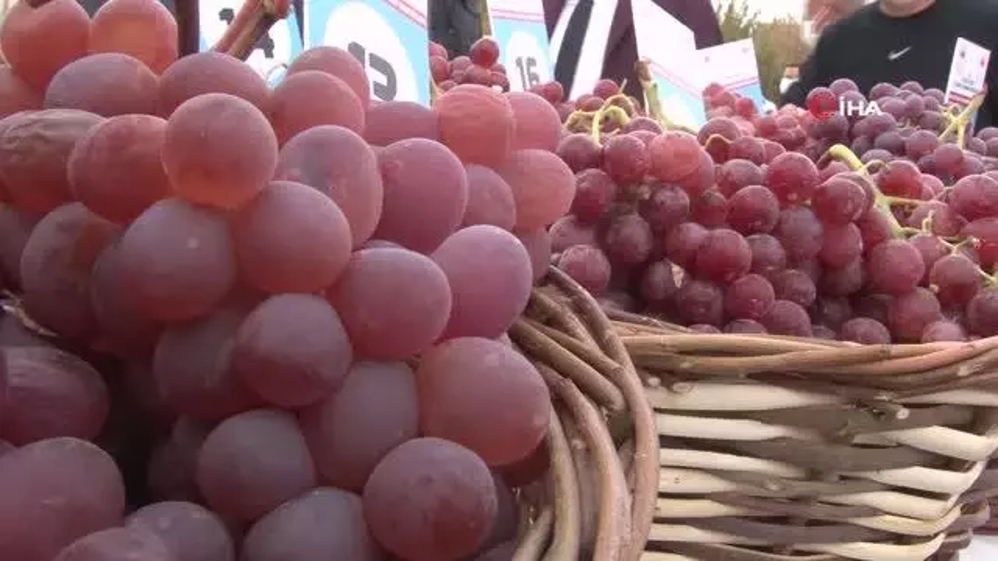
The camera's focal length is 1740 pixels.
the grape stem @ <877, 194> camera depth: 78.7 cm
